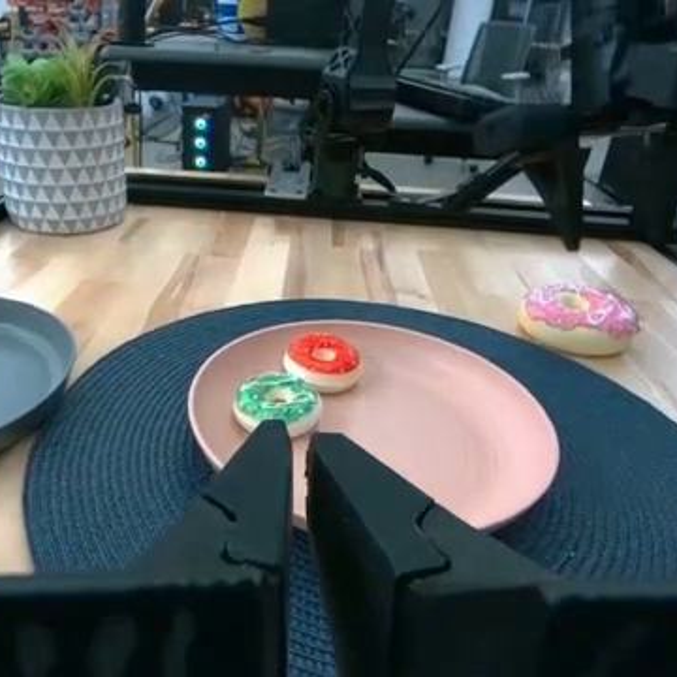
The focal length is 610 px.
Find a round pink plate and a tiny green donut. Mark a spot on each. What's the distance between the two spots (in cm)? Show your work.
Round pink plate: pixel (439, 412), depth: about 37.1 cm
Tiny green donut: pixel (275, 395), depth: about 35.6 cm
Offset in the image plane: about 10.1 cm
Depth offset = 37.1 - 35.6 = 1.5 cm
Straight-line distance = sqrt(offset in the image plane^2 + depth offset^2) = sqrt(10.1^2 + 1.5^2) = 10.2 cm
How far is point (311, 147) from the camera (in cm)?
80.3
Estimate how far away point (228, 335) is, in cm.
47.5
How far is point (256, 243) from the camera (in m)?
0.68
